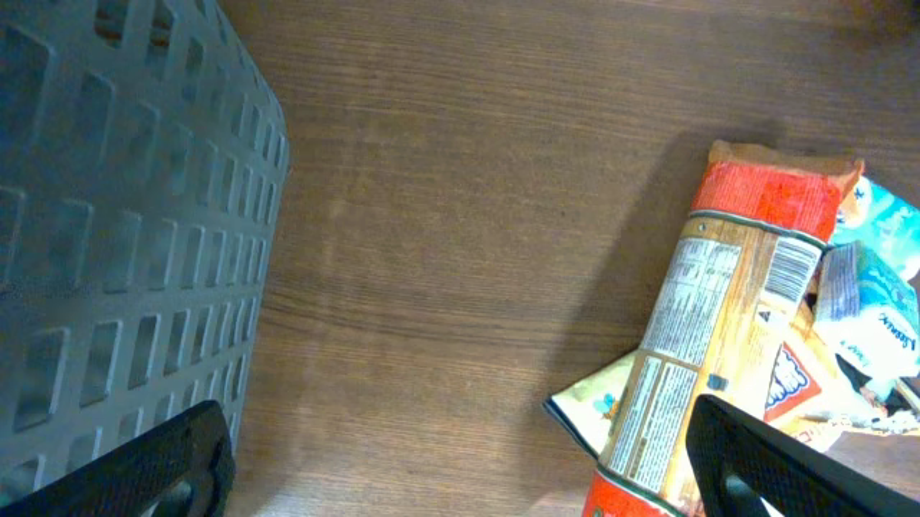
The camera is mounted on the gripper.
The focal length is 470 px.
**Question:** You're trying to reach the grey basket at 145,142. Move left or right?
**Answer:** left

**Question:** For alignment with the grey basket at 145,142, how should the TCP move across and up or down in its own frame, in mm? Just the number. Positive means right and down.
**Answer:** -111, -37

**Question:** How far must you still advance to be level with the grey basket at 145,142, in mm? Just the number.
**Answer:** 94

